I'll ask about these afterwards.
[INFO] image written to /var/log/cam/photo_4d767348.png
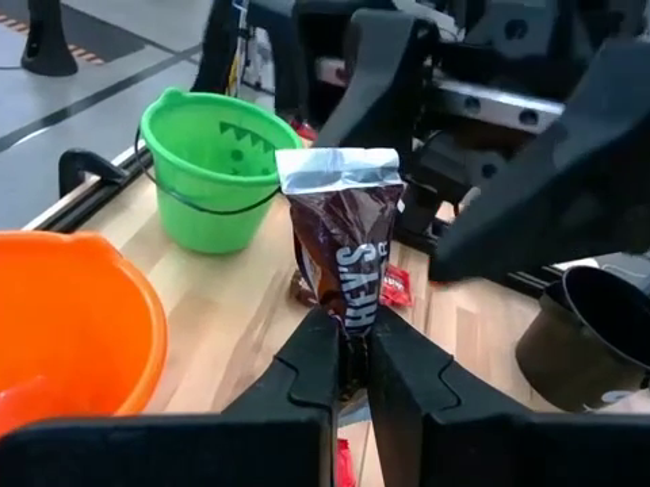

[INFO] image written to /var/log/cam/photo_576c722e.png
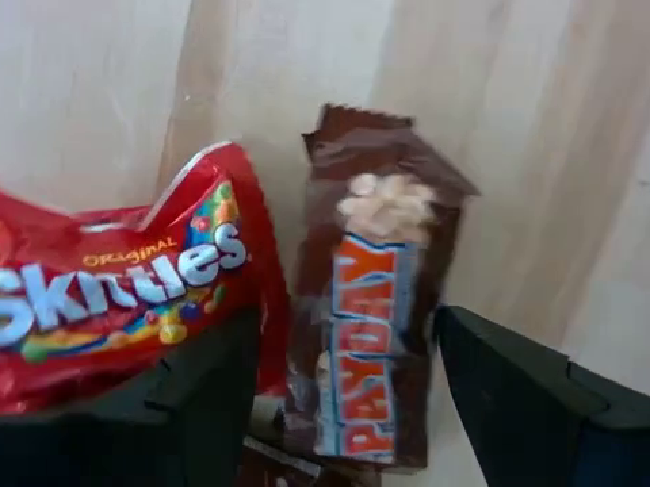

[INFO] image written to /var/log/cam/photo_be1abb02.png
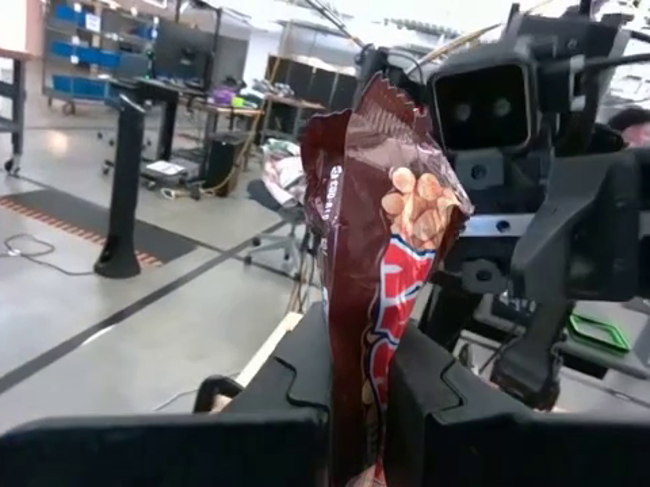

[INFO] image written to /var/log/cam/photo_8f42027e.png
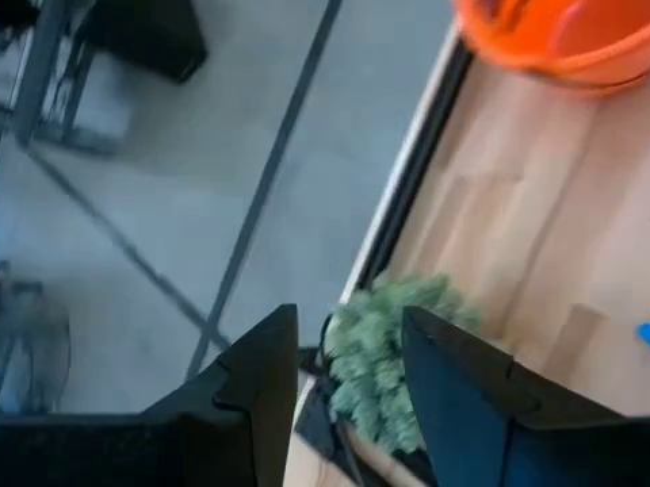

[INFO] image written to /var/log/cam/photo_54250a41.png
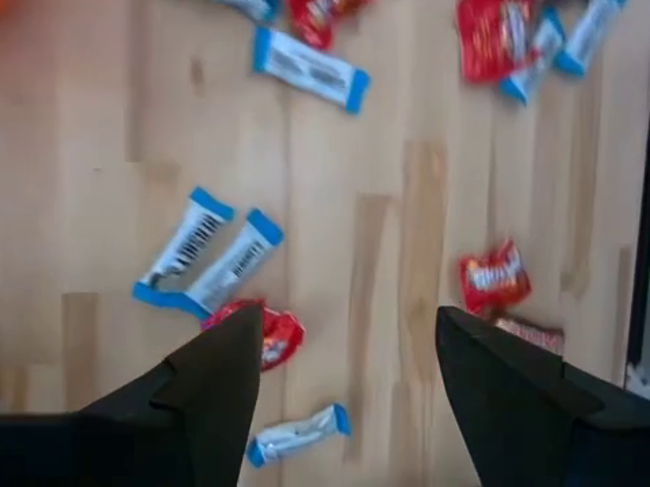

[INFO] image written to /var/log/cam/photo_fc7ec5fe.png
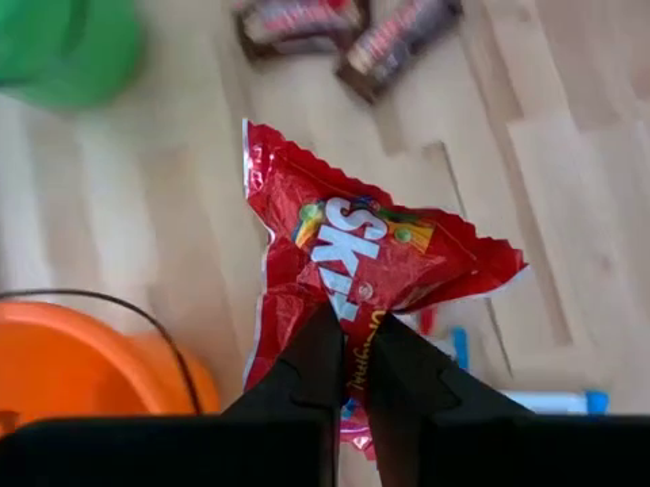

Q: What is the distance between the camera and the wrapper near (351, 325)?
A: 9.0cm
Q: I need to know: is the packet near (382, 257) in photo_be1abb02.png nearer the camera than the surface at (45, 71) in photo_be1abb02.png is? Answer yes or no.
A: yes
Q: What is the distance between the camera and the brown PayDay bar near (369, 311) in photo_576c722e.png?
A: 9.6cm
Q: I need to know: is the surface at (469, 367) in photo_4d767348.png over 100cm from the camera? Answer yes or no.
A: no
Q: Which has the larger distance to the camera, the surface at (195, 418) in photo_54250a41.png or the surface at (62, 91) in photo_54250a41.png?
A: the surface at (62, 91) in photo_54250a41.png
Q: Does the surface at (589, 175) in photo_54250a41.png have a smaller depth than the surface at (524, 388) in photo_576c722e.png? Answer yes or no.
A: no
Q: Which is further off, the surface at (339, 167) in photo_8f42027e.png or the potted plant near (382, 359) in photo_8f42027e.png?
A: the surface at (339, 167) in photo_8f42027e.png
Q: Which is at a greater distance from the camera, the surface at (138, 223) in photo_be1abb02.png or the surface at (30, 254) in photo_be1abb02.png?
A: the surface at (138, 223) in photo_be1abb02.png
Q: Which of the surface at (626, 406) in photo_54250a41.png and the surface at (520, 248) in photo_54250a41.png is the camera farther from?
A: the surface at (520, 248) in photo_54250a41.png
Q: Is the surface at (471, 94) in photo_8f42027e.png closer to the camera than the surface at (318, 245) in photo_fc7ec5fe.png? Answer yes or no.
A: no
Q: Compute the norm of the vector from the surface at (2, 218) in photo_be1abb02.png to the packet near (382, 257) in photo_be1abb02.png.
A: 339.3cm
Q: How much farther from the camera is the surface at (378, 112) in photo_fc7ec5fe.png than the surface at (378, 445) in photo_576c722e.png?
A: 20.8cm
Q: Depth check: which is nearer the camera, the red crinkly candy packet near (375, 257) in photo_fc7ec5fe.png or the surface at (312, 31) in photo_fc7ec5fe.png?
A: the red crinkly candy packet near (375, 257) in photo_fc7ec5fe.png
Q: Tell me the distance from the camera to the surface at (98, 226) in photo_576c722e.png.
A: 9.3cm
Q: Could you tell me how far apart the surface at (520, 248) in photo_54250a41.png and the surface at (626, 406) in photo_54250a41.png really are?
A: 38.6cm
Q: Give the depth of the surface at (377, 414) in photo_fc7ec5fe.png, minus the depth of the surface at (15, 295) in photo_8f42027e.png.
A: -291.5cm
